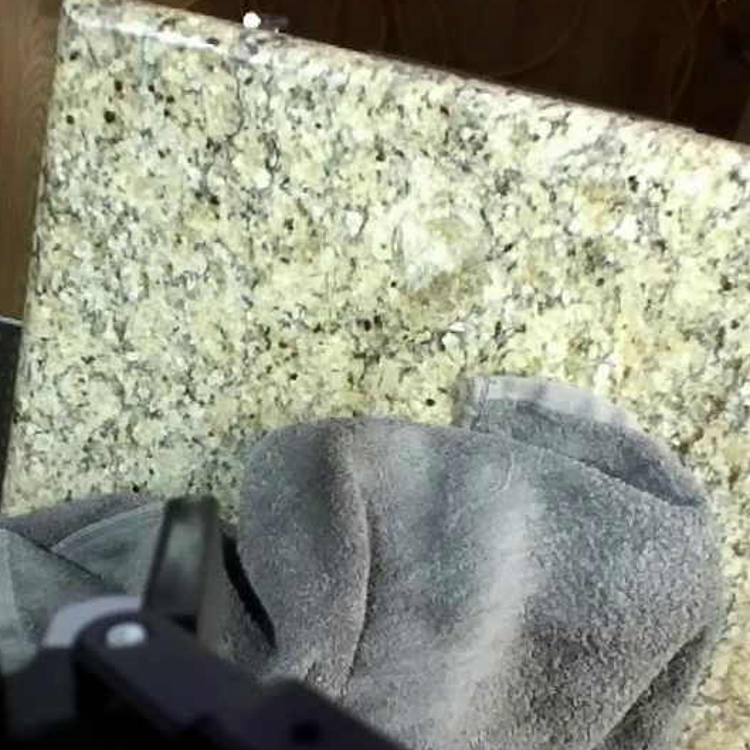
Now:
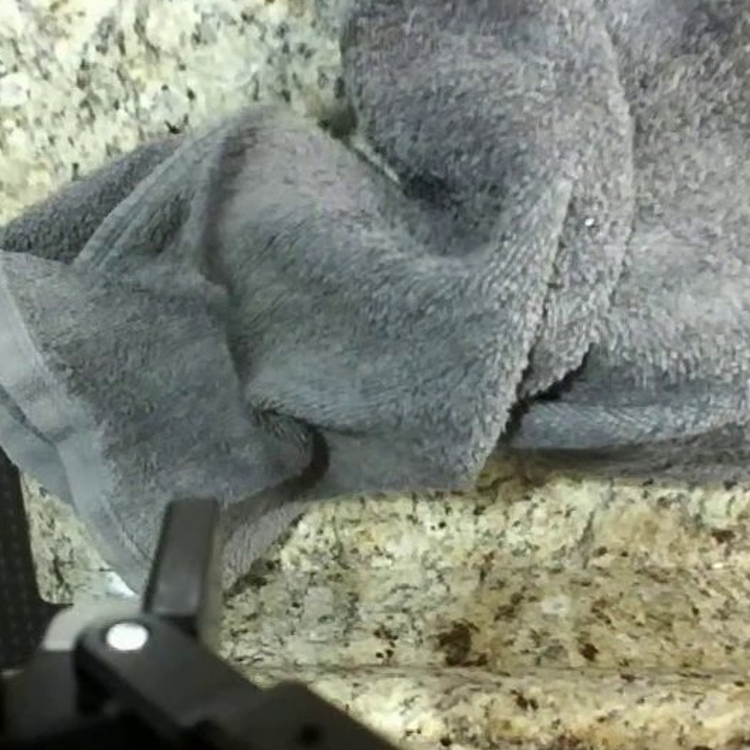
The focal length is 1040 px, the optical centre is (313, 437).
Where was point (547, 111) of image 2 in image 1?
[315, 610]
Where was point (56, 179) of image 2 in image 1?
[55, 496]
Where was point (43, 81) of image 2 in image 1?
[62, 442]
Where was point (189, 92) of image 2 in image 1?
[150, 470]
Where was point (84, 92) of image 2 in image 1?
[86, 454]
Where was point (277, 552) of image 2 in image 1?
hidden
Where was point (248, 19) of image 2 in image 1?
[196, 441]
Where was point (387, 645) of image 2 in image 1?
out of view
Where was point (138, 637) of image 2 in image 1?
on the gripper
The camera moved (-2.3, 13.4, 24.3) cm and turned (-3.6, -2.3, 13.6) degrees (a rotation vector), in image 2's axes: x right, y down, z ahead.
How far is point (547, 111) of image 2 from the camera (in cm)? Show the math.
In image 1: (315, 610)
Lens distortion: small
Corrected for the turn = (315, 610) rotated by (3.6, 2.3, -13.6) degrees = (389, 534)
Parallax in y = 534 - 111 = 423 px
Pixels from centre = 534 - 437 = 97 px
Depth = (focal length · move down - pixels from centre · move ahead) / parallax = (1040 · 13.4 - 97 · 24.3) / 423 = (13936 - 2357.1) / 423 = 11578.9 / 423 = 27.4 cm
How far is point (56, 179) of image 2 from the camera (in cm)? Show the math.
In image 1: (55, 496)
Lens distortion: small
Corrected for the turn = (55, 496) rotated by (3.6, 2.3, -13.6) degrees = (112, 484)
Parallax in y = 484 - 179 = 305 px
Pixels from centre = 484 - 437 = 47 px
Depth = (focal length · move down - pixels from centre · move ahead) / parallax = (1040 · 13.4 - 47 · 24.3) / 305 = (13936 - 1142.1) / 305 = 12793.9 / 305 = 41.9 cm
